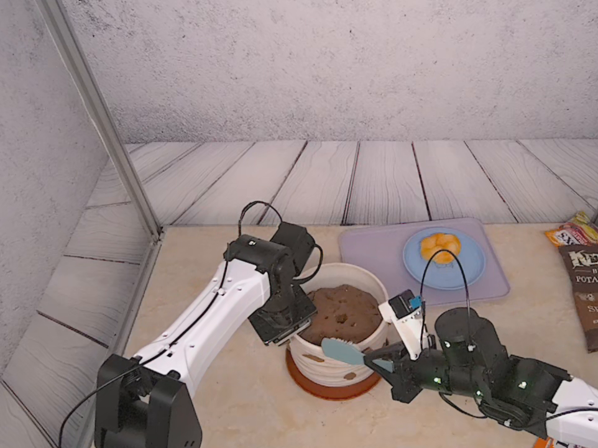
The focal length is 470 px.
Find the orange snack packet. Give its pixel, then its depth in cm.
(579, 231), 117.3 cm
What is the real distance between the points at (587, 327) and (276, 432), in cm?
69.1
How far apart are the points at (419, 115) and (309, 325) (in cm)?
54.0
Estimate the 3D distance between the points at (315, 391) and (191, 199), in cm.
60.9
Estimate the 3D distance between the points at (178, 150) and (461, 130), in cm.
65.1
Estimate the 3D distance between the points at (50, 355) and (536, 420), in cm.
81.6
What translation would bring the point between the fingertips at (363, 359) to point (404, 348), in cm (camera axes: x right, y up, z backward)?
5.5, 3.2, 7.8
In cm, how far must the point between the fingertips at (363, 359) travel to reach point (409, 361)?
10.4
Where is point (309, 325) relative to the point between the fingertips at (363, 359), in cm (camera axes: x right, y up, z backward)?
-8.8, 4.8, -4.4
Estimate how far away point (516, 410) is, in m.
0.546
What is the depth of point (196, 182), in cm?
116.9
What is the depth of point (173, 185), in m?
1.170
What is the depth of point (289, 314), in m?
0.725
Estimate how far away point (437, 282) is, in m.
1.096
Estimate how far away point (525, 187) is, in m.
1.180
